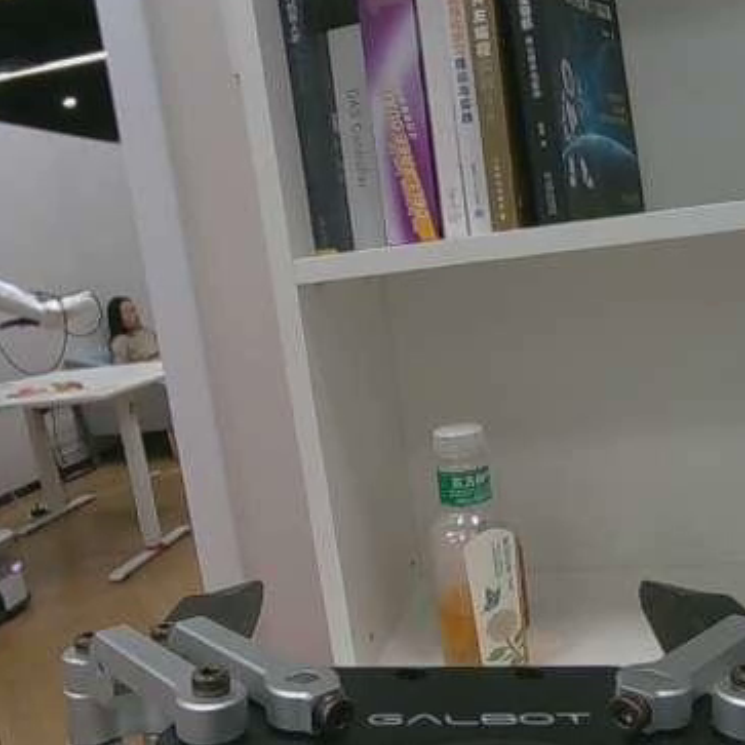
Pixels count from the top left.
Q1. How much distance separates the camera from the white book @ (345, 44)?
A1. Roughly 608 millimeters

